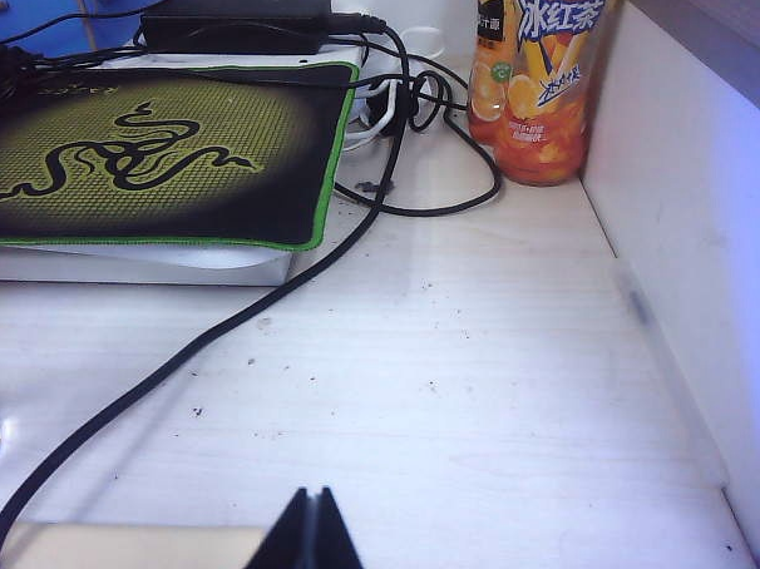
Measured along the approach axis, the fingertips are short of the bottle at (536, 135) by 13.3 in.
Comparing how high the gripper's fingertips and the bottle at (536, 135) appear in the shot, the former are lower.
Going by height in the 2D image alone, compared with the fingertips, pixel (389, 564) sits lower.
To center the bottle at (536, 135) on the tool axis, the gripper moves 4.9 in to the right and 2.0 in down.
